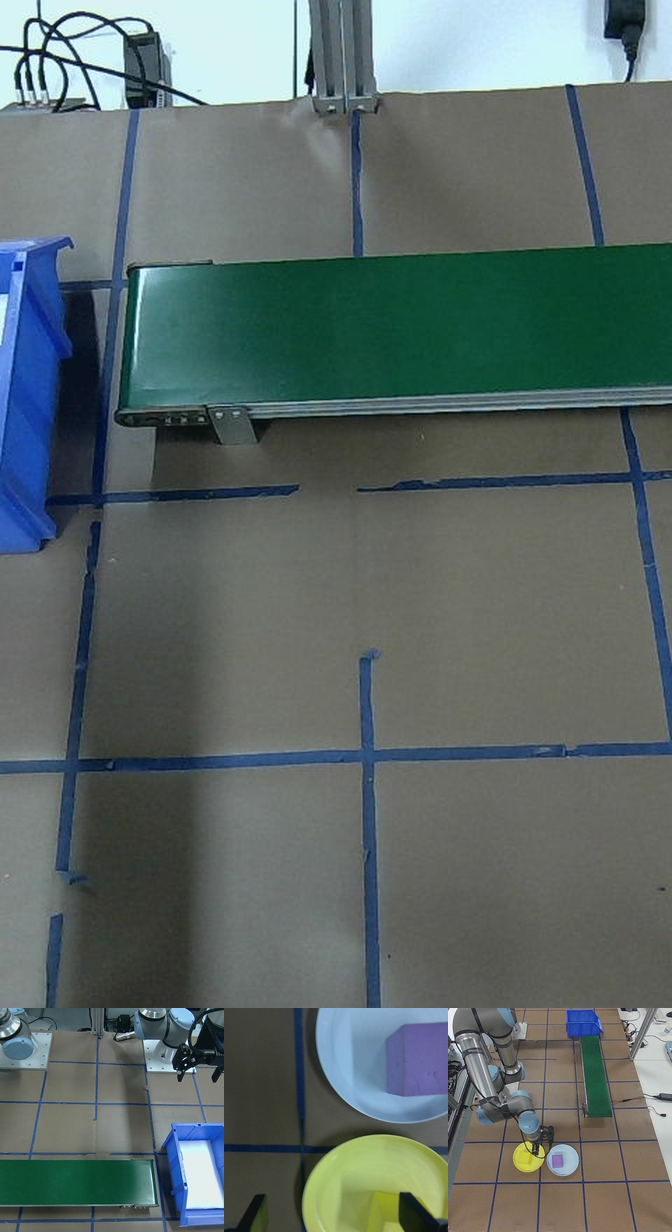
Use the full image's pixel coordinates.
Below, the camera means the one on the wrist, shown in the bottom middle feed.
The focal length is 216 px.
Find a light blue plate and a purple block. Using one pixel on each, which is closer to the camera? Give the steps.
Light blue plate: at (352, 1068), depth: about 24.9 cm
Purple block: at (426, 1059), depth: about 18.5 cm
Compare the depths: 18.5 < 24.9
Answer: purple block
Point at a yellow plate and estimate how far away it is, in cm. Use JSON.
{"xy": [352, 1166], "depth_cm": 26.5}
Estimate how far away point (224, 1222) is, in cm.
29.9
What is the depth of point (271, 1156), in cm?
27.7
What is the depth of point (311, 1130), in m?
0.267
